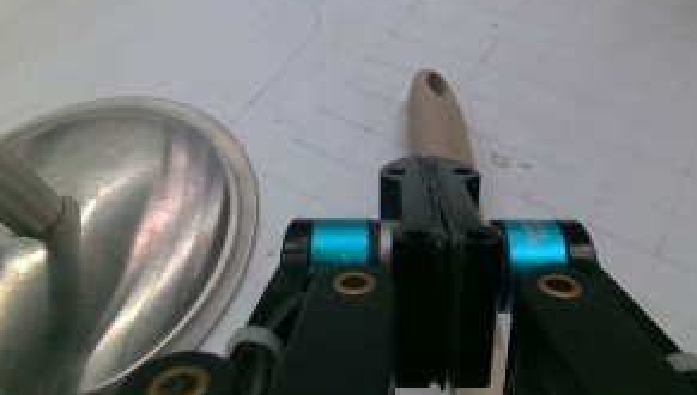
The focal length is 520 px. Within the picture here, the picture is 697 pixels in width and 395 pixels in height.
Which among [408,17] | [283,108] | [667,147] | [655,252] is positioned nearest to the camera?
[655,252]

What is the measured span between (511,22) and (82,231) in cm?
20.9

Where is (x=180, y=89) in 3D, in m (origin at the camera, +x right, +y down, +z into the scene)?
(-0.080, -0.051, 0.249)

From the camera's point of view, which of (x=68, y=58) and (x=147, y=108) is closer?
(x=147, y=108)

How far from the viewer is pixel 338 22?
0.263 metres

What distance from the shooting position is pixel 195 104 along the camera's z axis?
9.55 inches

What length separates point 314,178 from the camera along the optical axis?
210 mm

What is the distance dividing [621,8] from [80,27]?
0.932 feet

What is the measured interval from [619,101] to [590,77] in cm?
1.7

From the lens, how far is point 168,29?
0.276 meters

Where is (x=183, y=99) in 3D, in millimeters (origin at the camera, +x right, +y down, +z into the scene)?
(-77, -46, 245)

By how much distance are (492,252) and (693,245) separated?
5.64 inches

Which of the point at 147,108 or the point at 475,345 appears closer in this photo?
the point at 475,345

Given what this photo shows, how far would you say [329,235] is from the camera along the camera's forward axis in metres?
0.078

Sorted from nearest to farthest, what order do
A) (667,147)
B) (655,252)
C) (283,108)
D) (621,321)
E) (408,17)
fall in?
(621,321) < (655,252) < (667,147) < (283,108) < (408,17)

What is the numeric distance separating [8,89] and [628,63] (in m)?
0.297

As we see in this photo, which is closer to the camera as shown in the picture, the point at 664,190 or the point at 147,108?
the point at 664,190

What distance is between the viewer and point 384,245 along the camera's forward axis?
7.7cm

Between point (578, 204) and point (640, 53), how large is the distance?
92 millimetres

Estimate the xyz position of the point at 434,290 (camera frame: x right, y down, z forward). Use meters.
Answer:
(0.012, 0.013, 0.073)

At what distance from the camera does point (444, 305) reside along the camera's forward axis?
74 mm

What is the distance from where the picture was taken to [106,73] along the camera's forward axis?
0.262m

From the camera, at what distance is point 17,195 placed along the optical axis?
0.574 ft
